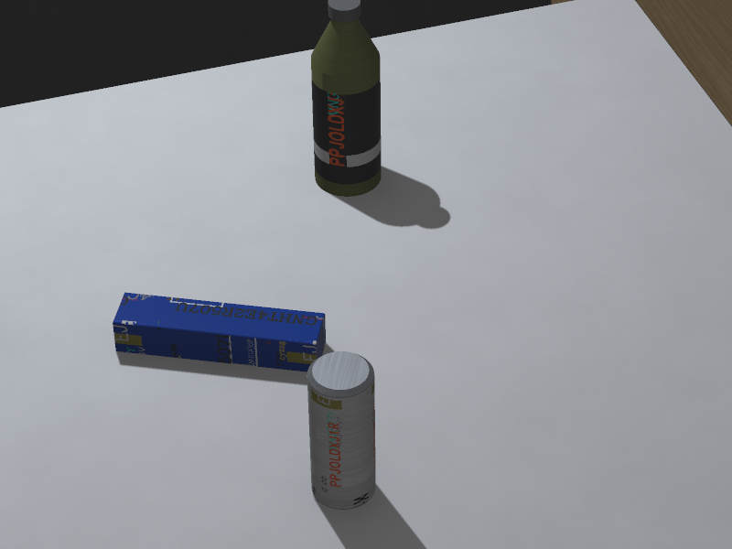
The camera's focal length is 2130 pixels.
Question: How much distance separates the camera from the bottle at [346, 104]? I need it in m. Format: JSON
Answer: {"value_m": 2.00}

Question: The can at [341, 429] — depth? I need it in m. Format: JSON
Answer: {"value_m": 1.68}

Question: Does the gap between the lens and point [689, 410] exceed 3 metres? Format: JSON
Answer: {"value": false}

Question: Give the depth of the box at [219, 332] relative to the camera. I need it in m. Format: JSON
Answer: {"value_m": 1.86}

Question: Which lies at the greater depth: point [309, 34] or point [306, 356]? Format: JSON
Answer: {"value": "point [309, 34]"}

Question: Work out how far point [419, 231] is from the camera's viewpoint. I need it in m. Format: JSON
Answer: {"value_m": 2.02}

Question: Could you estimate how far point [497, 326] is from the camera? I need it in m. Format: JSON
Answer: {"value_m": 1.92}

